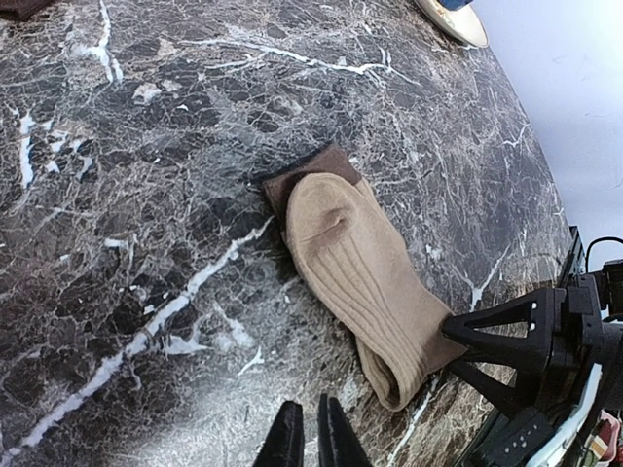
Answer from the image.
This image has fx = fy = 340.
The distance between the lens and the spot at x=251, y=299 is 0.162 metres.
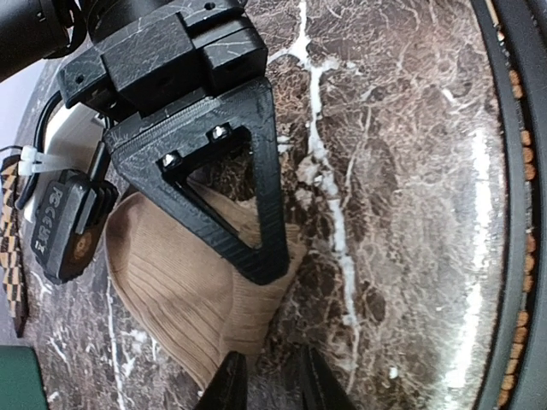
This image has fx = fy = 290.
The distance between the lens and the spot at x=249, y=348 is 0.125 metres.
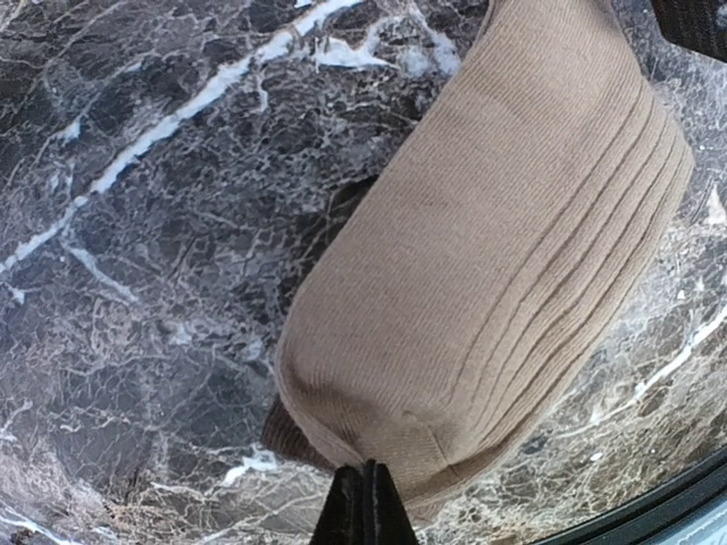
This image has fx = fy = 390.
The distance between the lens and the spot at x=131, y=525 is 0.141 metres.
